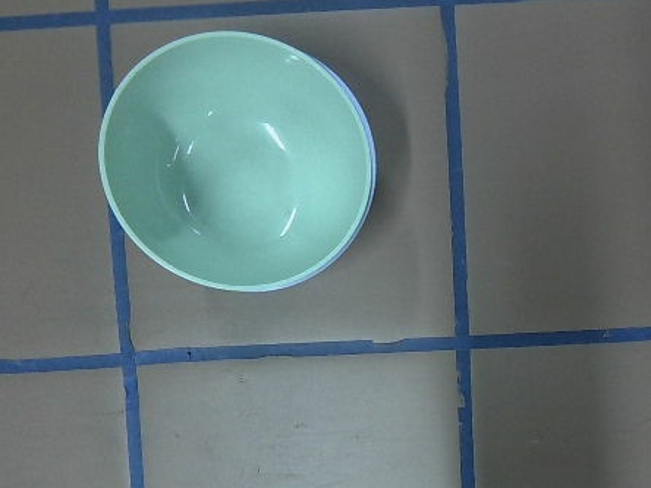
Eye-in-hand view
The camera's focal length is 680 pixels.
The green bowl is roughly 6.3 in across.
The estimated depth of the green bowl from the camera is 18.4 in.
